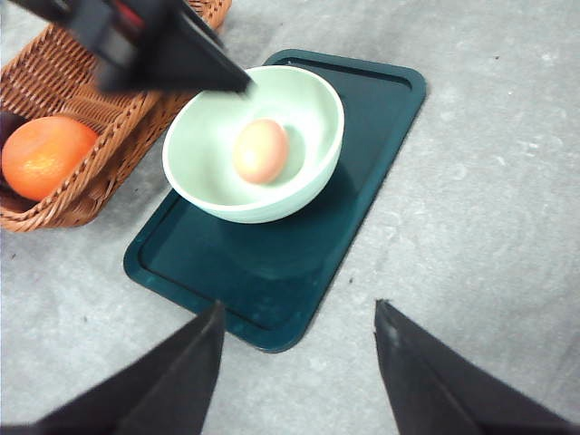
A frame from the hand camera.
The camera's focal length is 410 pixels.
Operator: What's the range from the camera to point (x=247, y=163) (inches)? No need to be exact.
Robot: I'd say 12 inches.
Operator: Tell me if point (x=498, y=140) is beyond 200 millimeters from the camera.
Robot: Yes
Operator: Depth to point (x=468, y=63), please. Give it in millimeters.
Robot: Close to 365 millimeters.
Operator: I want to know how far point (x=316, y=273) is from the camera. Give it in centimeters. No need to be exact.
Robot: That's 29 centimeters.
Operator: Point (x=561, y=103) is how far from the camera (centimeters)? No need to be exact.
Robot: Point (x=561, y=103) sits about 32 centimeters away.
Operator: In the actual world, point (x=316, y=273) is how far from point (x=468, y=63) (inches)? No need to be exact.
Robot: Best guess: 9 inches.
